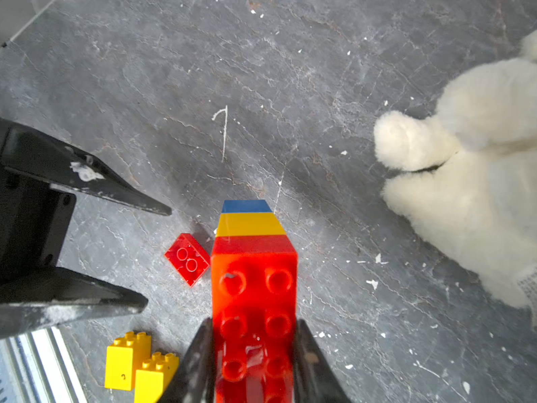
Q1. In centimetres, what are the coordinates of the white plush toy in a camera-aligned frame (x forward, y right, z up) whose origin is the gripper's fingertip point?
A1. (3.1, 13.6, 4.7)

